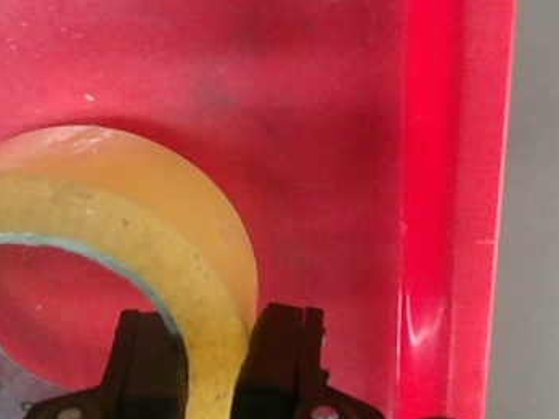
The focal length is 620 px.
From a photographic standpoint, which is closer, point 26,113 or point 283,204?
point 26,113

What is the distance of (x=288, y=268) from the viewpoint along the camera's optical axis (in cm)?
23.1

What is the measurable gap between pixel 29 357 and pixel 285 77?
14.4 cm

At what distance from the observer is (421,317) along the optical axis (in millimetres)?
234

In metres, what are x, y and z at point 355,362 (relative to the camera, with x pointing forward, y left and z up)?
(0.252, -0.030, -0.059)

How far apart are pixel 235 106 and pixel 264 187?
31mm

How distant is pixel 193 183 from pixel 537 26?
123 mm

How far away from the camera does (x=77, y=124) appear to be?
0.201 meters

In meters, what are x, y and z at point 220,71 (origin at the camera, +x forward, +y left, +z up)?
(0.198, 0.019, 0.045)

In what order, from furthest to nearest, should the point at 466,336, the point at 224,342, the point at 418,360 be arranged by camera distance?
the point at 418,360, the point at 466,336, the point at 224,342

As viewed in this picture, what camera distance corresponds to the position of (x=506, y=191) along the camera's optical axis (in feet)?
0.741

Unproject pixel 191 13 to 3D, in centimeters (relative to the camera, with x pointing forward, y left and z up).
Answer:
(18.9, 2.7, 6.1)

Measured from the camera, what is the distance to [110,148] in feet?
0.561

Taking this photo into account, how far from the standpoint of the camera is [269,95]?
7.98 inches

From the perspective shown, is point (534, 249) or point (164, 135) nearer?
point (164, 135)

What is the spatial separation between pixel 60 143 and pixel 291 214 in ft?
0.280

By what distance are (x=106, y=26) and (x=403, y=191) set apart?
0.376ft

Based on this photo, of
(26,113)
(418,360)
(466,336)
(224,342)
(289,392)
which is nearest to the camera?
(289,392)

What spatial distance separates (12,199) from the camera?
0.136 metres

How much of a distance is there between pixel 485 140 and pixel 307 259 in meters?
0.077

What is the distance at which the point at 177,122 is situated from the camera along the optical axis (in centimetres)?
20.4

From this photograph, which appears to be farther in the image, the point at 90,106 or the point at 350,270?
the point at 350,270

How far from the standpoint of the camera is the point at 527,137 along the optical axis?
21.7cm
